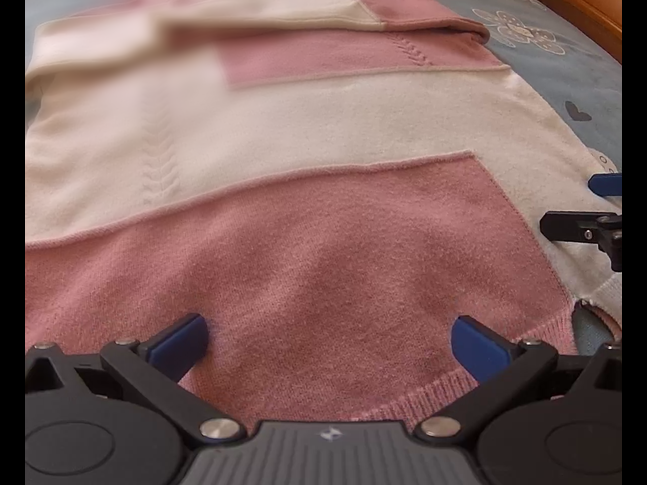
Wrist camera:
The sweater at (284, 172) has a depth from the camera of 19.6 centimetres.
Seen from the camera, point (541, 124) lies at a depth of 28.9 centimetres.
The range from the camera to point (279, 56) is 27.8 centimetres.
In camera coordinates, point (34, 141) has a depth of 18.9 centimetres.
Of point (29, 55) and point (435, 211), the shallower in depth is point (435, 211).
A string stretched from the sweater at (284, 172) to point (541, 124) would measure 24.7 centimetres.
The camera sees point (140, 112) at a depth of 22.0 centimetres.
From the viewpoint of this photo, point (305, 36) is 30.6 centimetres away.
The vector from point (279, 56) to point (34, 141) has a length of 20.0 centimetres.
